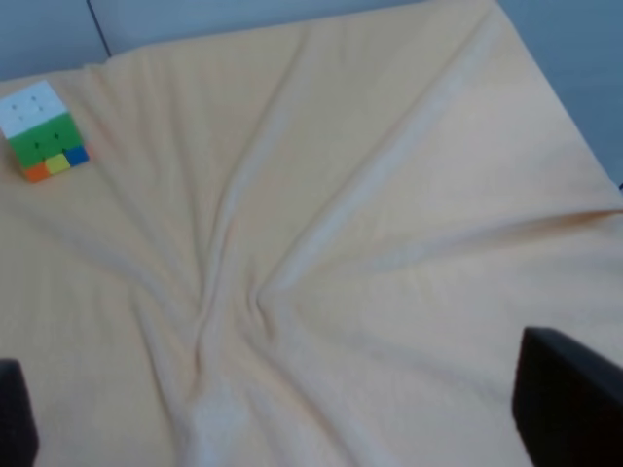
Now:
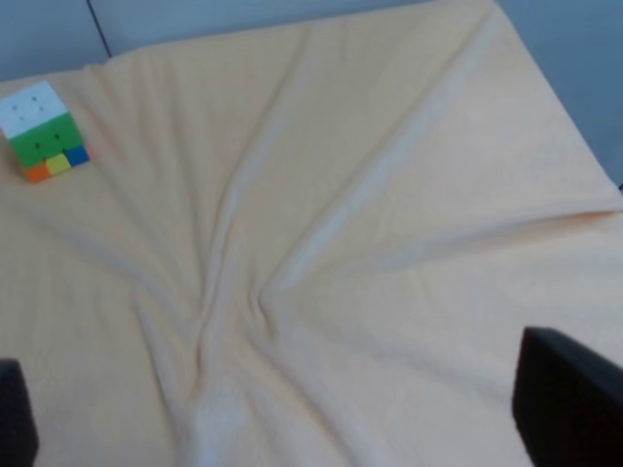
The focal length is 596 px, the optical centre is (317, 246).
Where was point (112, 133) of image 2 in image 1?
[111, 133]
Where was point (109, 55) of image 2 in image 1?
[108, 55]
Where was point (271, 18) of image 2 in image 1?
[270, 18]
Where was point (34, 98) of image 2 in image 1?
[33, 98]
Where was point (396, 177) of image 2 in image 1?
[396, 177]
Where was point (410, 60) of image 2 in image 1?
[410, 60]
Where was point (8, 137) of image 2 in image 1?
[7, 137]
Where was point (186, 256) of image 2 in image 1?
[185, 256]
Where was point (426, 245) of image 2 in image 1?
[426, 246]
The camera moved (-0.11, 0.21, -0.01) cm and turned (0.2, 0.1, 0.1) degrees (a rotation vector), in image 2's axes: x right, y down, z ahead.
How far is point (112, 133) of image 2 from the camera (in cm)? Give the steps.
In image 1: (111, 133)
Lens distortion: small
Corrected for the turn = (111, 133) rotated by (-0.2, -0.1, -0.1) degrees = (110, 135)
Disparity in x = 110 - 112 = -2 px, too small to triangulate
Depth by eye ≈ 55.7 cm
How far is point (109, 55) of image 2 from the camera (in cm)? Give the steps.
In image 1: (108, 55)
Lens distortion: small
Corrected for the turn = (108, 55) rotated by (-0.2, -0.1, -0.1) degrees = (107, 58)
Disparity in y = 58 - 55 = 3 px, too small to triangulate
Depth by eye ≈ 65.3 cm
